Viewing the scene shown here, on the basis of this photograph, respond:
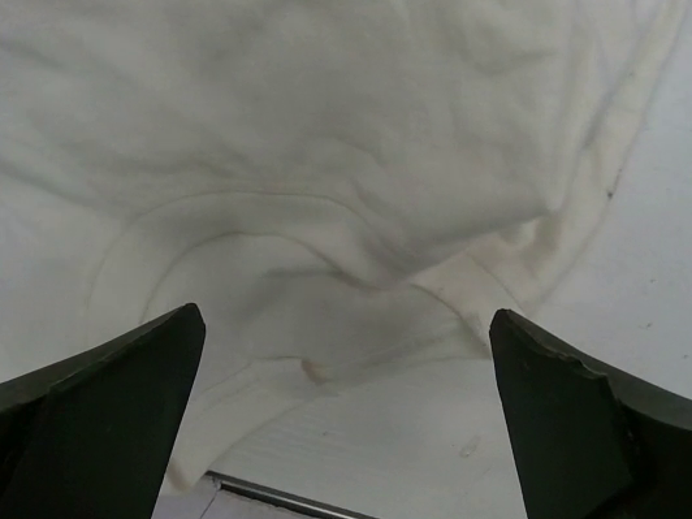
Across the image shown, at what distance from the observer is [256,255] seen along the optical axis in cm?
20.4

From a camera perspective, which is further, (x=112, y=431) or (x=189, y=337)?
(x=189, y=337)

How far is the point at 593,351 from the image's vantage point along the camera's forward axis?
0.703ft

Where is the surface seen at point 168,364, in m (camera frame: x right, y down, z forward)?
(-0.044, 0.026, 0.129)

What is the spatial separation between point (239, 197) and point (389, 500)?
16.4 centimetres

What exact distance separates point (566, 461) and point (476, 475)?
16.1cm

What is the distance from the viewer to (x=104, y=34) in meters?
0.178

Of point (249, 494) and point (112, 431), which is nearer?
point (112, 431)

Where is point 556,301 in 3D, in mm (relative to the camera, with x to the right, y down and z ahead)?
(87, 17, 206)

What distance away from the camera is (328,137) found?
18.4 centimetres

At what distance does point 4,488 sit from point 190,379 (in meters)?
0.077

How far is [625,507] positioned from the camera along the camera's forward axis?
74 mm

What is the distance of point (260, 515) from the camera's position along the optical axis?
0.254 meters

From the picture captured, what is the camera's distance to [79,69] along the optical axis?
0.183 metres

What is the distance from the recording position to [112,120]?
189mm

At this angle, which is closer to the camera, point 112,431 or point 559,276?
point 112,431

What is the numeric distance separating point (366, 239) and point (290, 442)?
10.7 centimetres

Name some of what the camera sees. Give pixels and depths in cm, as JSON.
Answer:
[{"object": "metal strip", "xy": [341, 511], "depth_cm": 25.3}]
